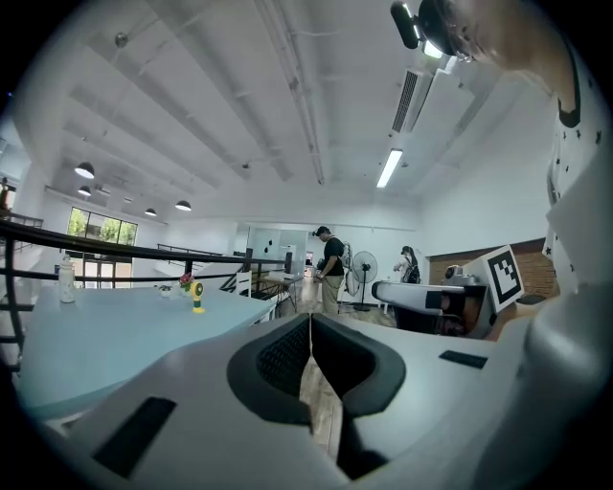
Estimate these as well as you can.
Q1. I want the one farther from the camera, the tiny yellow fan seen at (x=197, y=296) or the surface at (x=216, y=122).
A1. The surface at (x=216, y=122)

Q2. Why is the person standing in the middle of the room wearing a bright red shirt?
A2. The person standing in the middle is actually wearing a black shirt.

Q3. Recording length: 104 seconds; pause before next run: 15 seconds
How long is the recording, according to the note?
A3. The recording is 104 seconds long.

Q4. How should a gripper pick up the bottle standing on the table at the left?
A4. Grip its sides gently, keeping it upright

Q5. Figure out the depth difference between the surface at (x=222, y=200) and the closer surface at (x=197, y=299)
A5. Around 4.3 meters

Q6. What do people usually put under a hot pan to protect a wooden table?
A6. A trivet or heat-proof mat

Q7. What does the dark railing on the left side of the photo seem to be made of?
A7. Painted metal

